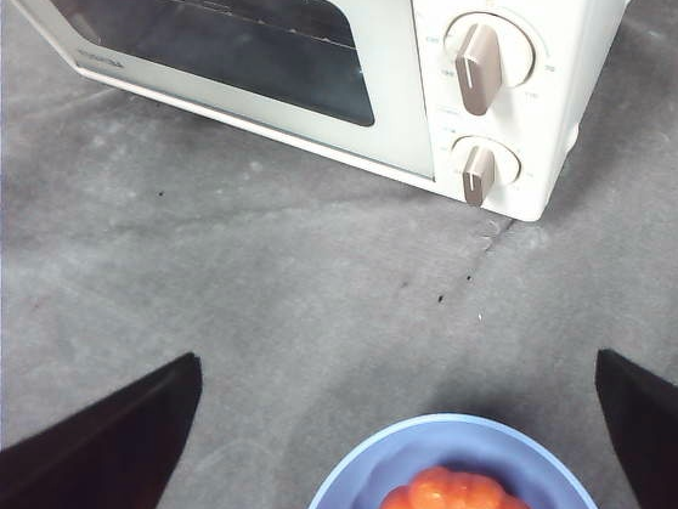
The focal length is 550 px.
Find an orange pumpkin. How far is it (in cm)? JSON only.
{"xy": [444, 499], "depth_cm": 23.1}
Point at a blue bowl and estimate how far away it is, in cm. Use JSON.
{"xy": [459, 442], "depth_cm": 26.7}
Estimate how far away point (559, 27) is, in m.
0.19
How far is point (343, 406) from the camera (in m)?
0.31
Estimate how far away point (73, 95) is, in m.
0.45
